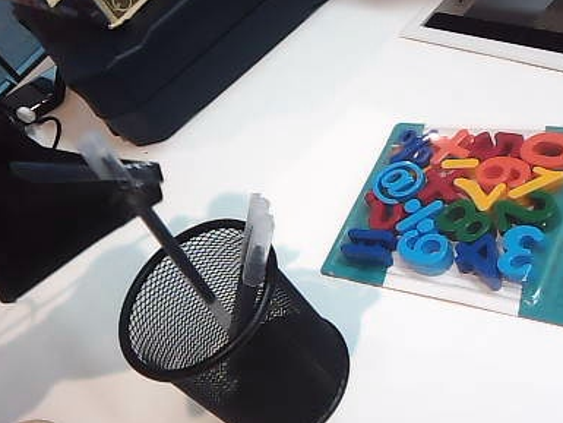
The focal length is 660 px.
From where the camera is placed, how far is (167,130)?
0.606m

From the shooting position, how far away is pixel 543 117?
420 millimetres

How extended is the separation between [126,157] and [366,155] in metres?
0.259

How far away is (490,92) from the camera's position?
0.455 metres

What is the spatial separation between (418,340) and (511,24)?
10.16 inches

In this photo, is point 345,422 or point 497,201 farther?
point 497,201

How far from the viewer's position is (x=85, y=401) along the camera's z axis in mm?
454

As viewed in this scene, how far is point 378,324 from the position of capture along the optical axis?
0.382m

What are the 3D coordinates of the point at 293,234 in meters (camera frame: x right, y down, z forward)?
(0.008, 0.016, 0.460)

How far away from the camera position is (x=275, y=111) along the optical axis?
22.04 inches

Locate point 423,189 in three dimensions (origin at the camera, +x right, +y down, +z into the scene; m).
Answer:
(0.088, -0.014, 0.416)

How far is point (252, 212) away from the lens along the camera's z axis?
30.1 cm

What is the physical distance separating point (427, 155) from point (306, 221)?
9.4 centimetres

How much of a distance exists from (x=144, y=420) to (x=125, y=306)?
114mm

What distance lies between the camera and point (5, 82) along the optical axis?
2840 mm

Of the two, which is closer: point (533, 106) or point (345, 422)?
point (345, 422)

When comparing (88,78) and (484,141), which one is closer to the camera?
(484,141)

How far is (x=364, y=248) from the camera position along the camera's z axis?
0.406 m

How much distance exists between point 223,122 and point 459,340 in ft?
1.029

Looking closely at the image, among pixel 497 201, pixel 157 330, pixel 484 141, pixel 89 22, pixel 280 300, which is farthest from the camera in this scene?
pixel 89 22

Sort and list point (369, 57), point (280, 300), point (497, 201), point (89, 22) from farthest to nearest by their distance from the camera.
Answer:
point (89, 22), point (369, 57), point (497, 201), point (280, 300)

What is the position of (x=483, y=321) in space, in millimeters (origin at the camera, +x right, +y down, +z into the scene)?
(107, 58, 353)

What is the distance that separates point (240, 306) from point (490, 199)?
16.1cm
